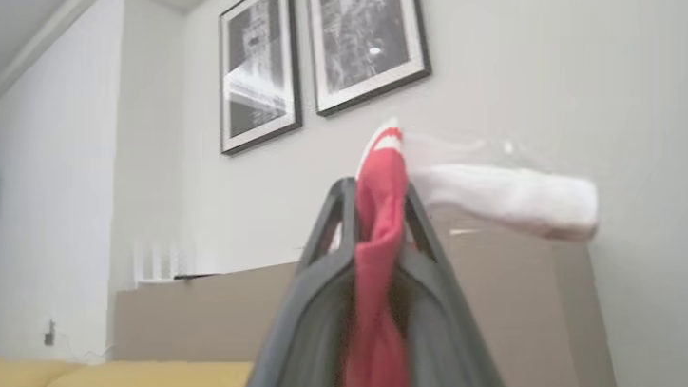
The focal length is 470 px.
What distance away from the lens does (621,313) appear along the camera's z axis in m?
0.906

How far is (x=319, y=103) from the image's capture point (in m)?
1.432

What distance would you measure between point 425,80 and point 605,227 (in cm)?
59.9

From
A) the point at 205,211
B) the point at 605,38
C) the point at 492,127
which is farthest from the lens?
the point at 205,211

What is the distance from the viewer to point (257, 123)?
5.255 feet

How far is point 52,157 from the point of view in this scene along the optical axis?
2.140 meters

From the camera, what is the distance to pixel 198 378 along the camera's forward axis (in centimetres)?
92.2

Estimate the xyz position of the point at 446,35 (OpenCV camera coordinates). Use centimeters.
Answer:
(28.2, -43.7, 123.9)

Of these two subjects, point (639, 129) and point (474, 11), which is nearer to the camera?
point (639, 129)

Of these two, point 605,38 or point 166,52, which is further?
point 166,52

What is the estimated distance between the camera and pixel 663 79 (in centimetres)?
89.7

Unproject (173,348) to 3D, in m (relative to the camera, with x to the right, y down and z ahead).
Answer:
(-0.479, 0.435, 1.370)

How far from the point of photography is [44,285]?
2023 millimetres

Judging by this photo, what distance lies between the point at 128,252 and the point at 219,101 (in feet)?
2.089

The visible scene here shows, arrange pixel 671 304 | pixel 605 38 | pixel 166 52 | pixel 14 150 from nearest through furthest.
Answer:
pixel 671 304, pixel 605 38, pixel 166 52, pixel 14 150

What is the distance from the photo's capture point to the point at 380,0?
1.335 meters

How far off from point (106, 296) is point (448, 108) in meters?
1.294

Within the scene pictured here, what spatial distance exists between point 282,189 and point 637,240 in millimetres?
1007

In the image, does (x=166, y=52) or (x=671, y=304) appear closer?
(x=671, y=304)

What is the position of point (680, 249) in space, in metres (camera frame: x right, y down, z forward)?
(0.647, 0.109, 0.856)

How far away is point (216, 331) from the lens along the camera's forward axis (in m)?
1.252

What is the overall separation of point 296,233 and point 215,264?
41.1 centimetres

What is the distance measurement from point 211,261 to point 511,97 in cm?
116.9
